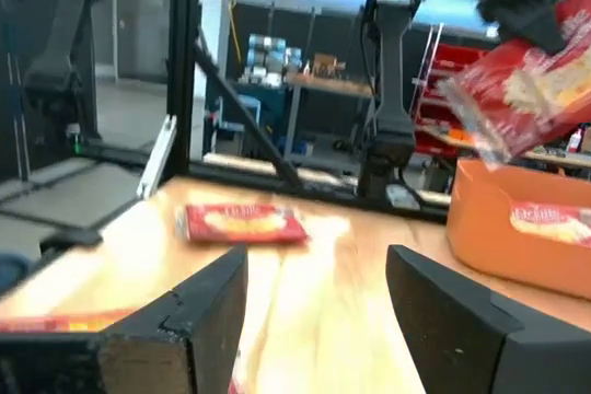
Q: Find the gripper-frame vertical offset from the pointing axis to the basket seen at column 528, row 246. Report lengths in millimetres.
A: The gripper should go 146 mm down.
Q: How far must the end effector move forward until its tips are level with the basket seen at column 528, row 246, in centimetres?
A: Approx. 27.8 cm.
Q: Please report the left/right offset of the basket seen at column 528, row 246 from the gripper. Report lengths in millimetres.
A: Roughly 284 mm right.
